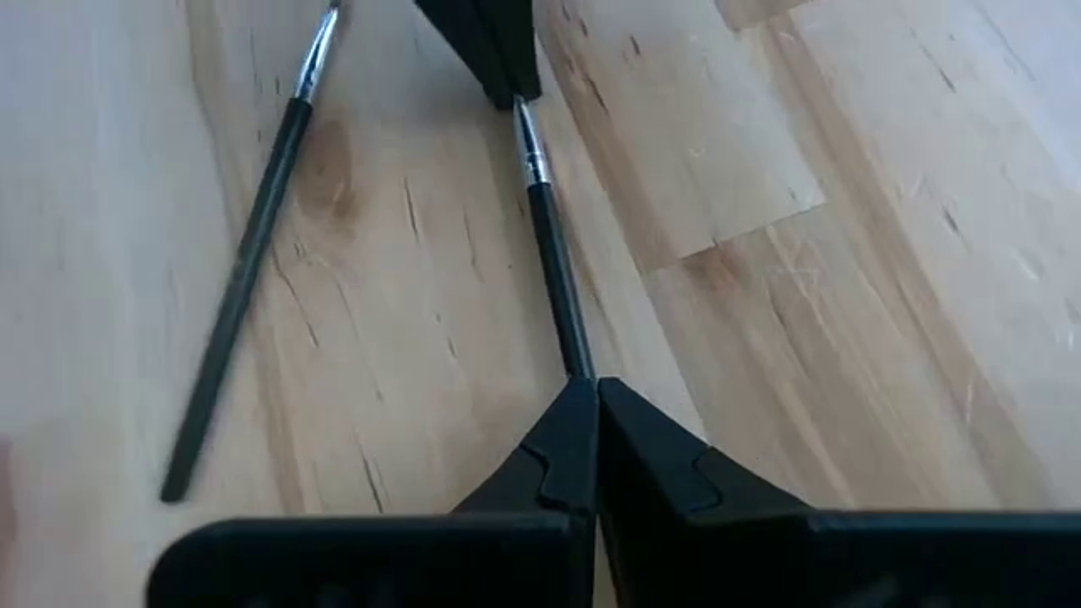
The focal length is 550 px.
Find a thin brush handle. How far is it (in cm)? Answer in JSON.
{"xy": [298, 110], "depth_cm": 14.8}
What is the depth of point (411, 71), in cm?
14.8
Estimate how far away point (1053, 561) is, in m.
0.04
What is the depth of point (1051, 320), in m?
0.10
